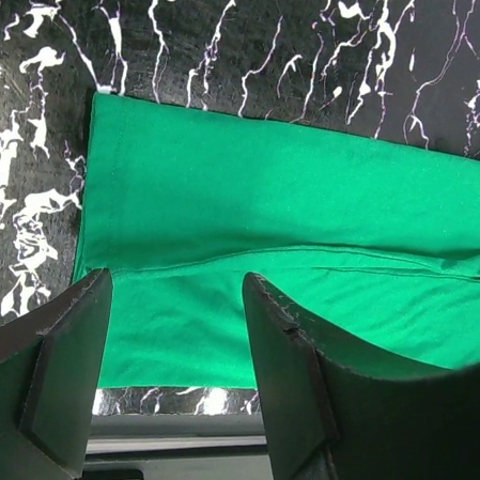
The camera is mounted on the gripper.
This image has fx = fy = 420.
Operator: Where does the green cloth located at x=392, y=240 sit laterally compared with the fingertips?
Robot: 16.4 centimeters right
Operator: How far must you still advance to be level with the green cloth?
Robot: Approximately 11.9 centimeters
